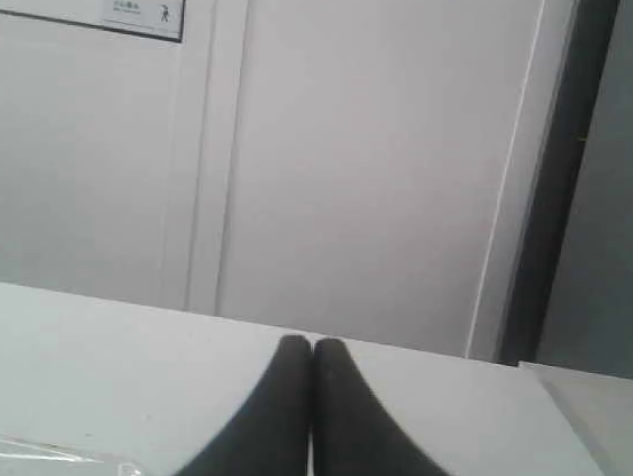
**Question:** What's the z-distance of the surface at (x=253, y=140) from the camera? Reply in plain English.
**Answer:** Roughly 105.2 cm from the viewpoint.

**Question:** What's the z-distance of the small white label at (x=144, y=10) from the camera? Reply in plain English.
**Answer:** 100.0 cm, roughly.

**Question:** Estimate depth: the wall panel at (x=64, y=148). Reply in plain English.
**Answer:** About 107.0 cm.

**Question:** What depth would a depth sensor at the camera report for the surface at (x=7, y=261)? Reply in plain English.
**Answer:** It's 113.0 cm away.

